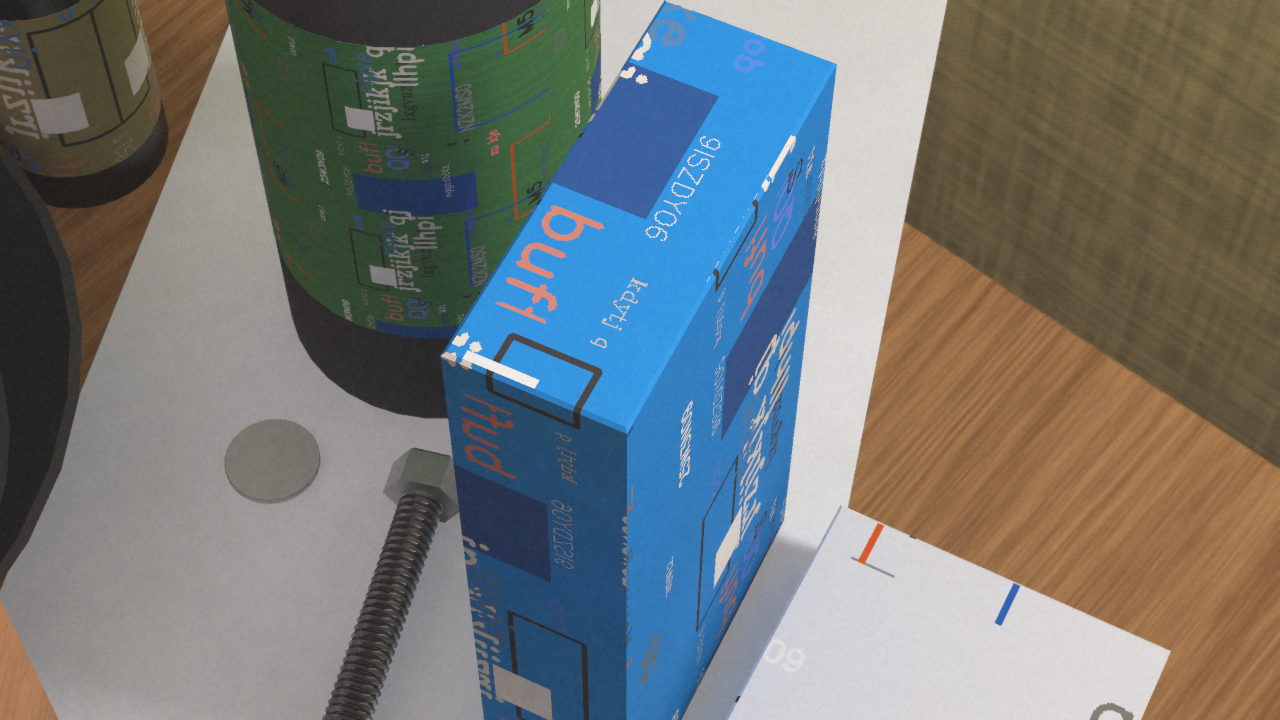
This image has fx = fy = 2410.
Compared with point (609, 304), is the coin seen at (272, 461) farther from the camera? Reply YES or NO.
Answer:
YES.
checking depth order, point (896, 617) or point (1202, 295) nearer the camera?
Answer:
Point (896, 617).
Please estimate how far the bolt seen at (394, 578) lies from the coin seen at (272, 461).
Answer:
Around 0.056 m.
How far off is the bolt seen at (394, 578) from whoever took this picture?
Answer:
Around 0.609 m.
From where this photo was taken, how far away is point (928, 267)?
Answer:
Around 0.681 m.
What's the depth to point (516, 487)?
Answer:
Around 0.467 m.
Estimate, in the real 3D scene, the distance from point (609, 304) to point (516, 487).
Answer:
Around 0.046 m.
